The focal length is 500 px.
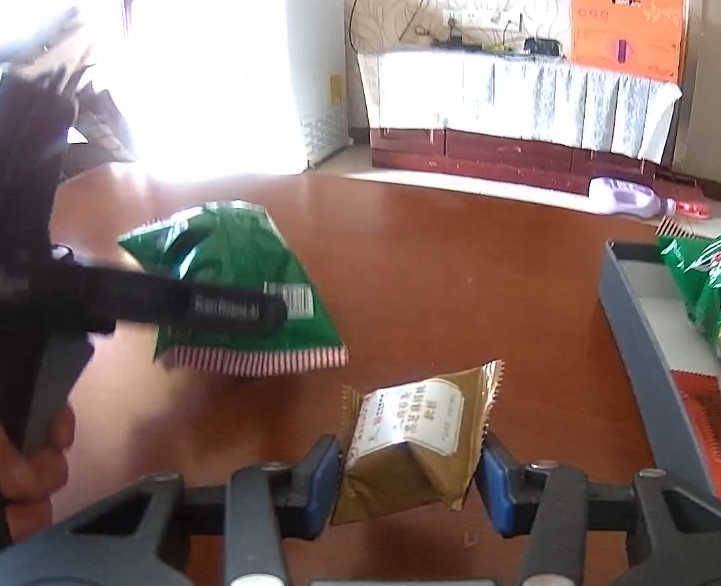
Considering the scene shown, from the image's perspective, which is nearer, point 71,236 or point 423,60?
point 71,236

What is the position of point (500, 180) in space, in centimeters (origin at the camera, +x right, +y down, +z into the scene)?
(54.8, -45.6, 189.7)

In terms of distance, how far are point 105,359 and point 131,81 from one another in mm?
2361

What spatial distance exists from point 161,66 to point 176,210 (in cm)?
194.1

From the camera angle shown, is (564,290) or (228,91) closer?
(564,290)

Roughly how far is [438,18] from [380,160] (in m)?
0.752

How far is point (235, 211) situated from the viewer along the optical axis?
28.4 centimetres

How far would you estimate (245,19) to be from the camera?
1750 mm

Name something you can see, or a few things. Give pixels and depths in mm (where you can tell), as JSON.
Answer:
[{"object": "grey tray", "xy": [637, 328], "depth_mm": 244}, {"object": "small olive-brown packet", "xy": [417, 441], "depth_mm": 121}, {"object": "orange packet", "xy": [711, 441]}]

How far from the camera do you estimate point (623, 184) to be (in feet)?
5.284

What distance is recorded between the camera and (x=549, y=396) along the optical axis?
25.2 centimetres

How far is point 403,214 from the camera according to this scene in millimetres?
460

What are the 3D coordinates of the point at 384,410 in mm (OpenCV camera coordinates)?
(6, 32, 134)

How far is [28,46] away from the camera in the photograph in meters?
0.875

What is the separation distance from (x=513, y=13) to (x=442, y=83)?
0.565m

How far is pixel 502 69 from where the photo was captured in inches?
65.25

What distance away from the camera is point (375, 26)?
2191 mm

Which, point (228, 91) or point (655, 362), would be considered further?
point (228, 91)
